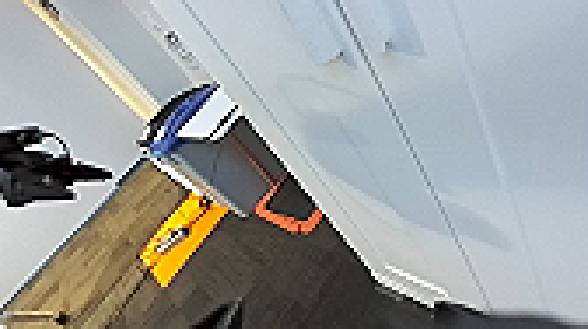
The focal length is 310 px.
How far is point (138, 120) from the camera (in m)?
2.051
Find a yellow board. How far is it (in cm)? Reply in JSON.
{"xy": [162, 264], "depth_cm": 190.4}
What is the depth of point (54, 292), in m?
2.439
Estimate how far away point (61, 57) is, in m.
1.754
